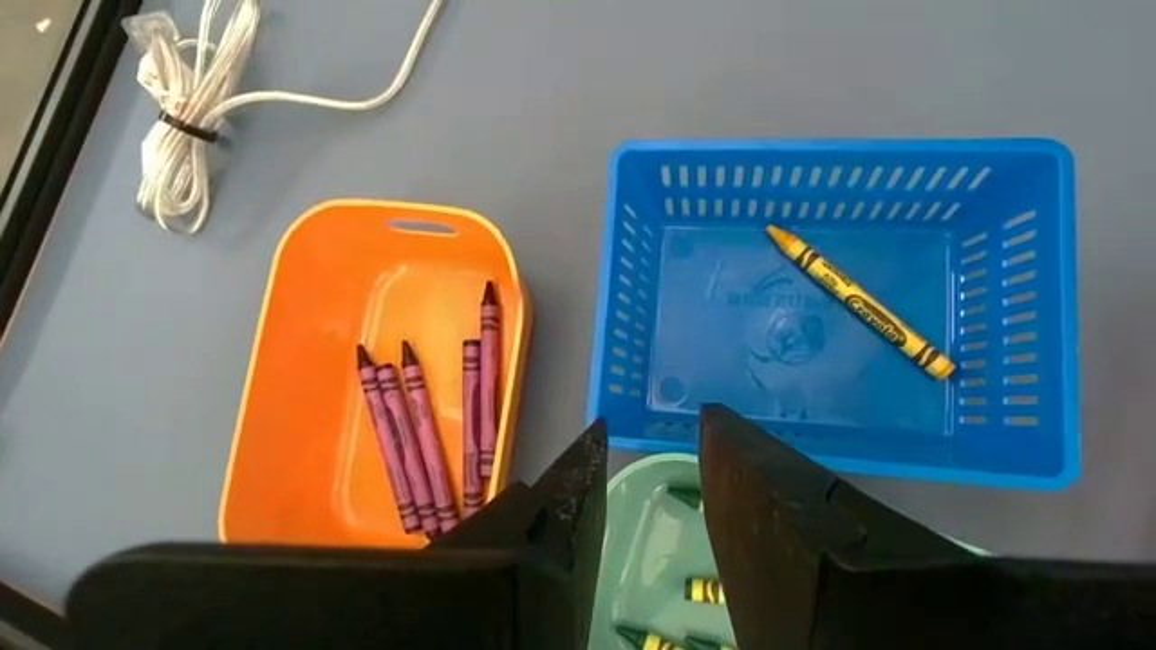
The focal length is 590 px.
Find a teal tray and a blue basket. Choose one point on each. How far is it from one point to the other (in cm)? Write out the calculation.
Teal tray: at (672, 587), depth ≈ 24.2 cm
Blue basket: at (840, 291), depth ≈ 24.1 cm
Difference across the image ≈ 14.1 cm
Depth difference = 24.2 - 24.1 = 0.1 cm
Straight-line distance = √(difference across the image² + depth difference²) = √(14.1² + 0.1²) = 14.1 cm
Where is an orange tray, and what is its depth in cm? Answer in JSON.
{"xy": [335, 343], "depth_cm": 27.0}
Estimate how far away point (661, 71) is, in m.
0.280
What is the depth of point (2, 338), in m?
0.331
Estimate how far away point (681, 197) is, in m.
0.243
